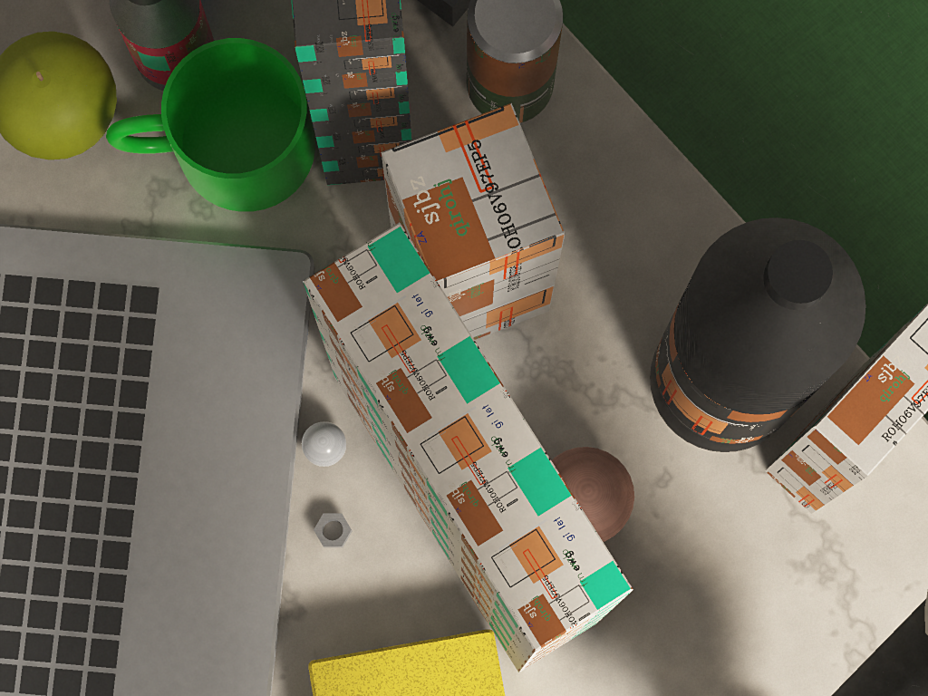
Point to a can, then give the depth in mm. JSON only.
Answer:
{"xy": [512, 53], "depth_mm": 1260}

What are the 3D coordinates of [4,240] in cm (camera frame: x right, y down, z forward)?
(-27.4, -6.4, 136.6)

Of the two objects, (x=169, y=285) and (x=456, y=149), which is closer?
(x=456, y=149)

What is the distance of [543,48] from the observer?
126.3cm

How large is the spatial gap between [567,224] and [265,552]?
267mm

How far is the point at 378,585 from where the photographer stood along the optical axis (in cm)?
134.3

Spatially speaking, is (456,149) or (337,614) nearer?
(456,149)

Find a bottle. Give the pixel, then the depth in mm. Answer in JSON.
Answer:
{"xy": [756, 333], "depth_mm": 1099}

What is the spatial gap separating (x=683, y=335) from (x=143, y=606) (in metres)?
0.372

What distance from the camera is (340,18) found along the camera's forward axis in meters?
1.115

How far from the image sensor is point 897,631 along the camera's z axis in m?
0.872

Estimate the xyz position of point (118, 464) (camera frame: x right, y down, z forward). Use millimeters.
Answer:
(-203, 68, 1342)

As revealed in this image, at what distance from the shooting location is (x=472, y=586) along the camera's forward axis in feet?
4.115

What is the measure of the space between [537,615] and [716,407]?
21.2cm

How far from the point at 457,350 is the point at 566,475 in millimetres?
246

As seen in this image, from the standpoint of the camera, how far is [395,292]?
3.538ft

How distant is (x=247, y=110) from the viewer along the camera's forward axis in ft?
4.555

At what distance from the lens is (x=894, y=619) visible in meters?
1.340
